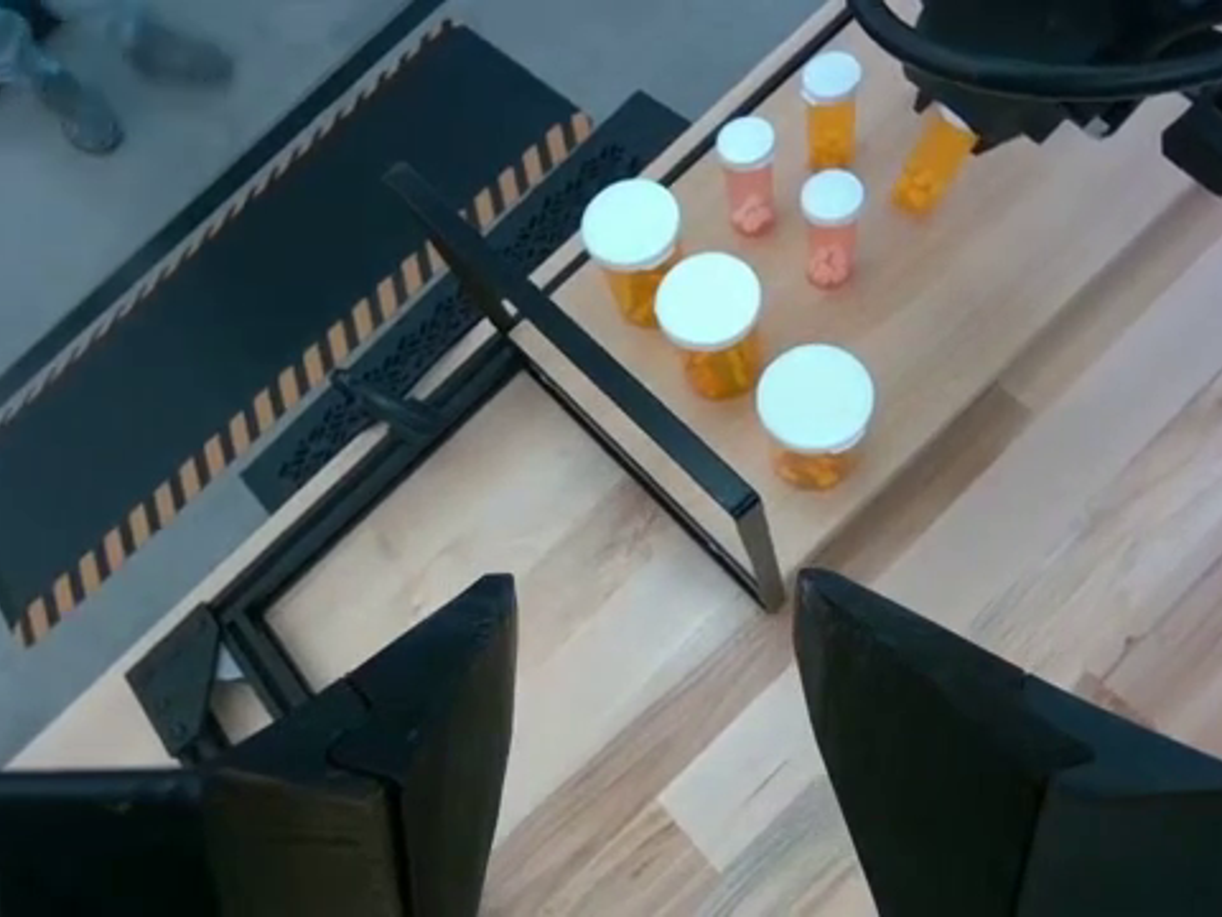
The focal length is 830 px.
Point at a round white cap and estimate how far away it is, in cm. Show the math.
Position in the image: (815, 390)
Edge pixels: (757, 398), (871, 398)
Size in pixels = 871 - 757 = 114 px
True size ~ 4.4 cm
Depth = focal length * true size / size in pixels = 830 * 4.4 / 114 = 32.0 cm
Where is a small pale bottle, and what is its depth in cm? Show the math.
Position in the image: (709, 301)
Edge pixels: (660, 326), (754, 326)
Size in pixels = 754 - 660 = 94 px
True size ~ 4.0 cm
Depth = focal length * true size / size in pixels = 830 * 4.0 / 94 = 35.3 cm
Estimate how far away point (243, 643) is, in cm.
46.1
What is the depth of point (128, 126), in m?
1.96
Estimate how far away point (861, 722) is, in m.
0.09
